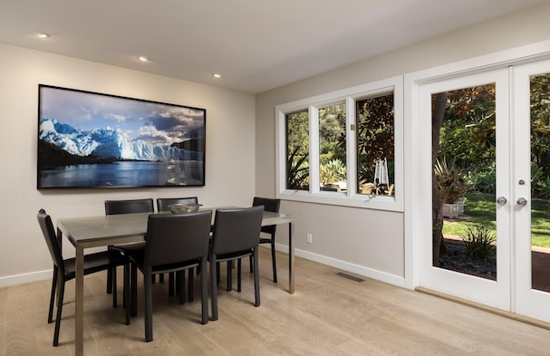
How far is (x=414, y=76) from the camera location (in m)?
3.18

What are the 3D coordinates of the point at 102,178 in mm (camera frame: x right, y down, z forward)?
(-2081, 0, 3692)

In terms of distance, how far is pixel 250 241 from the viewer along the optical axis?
2.69m

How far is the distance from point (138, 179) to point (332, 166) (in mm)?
2571

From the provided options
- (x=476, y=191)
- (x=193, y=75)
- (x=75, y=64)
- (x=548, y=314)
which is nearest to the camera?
(x=548, y=314)

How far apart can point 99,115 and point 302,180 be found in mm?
2806

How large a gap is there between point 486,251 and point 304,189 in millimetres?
2339

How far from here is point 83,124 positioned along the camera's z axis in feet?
11.7

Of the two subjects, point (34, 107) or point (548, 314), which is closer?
point (548, 314)

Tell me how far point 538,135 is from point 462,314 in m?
1.59

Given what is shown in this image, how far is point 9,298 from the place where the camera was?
283 cm

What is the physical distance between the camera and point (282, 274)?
3.59m

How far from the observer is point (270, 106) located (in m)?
4.97

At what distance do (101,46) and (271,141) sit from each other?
2.59 metres

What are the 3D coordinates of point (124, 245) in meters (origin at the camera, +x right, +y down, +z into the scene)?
(-1.53, 0.69, 3.11)

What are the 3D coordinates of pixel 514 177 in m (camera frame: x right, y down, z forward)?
(2.00, -0.01, 2.63)

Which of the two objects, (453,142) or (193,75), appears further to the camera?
(193,75)

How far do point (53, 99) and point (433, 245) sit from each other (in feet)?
14.3

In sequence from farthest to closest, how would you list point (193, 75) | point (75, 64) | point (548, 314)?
1. point (193, 75)
2. point (75, 64)
3. point (548, 314)

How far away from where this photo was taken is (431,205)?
317 centimetres

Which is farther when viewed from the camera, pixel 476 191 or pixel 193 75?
pixel 193 75

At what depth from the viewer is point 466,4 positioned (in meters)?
2.47

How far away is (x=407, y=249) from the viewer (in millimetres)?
3223
